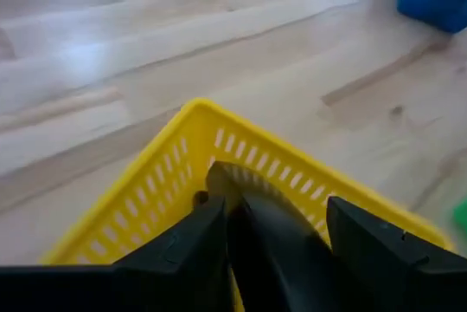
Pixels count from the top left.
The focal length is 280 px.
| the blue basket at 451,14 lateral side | Right. |
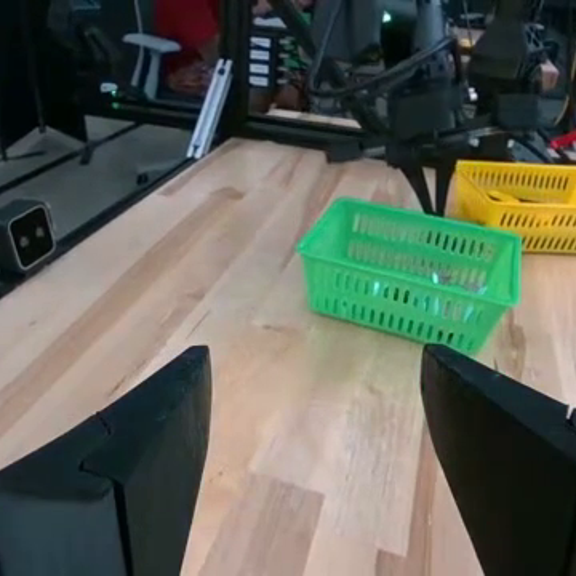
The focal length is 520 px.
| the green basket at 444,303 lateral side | Right. |
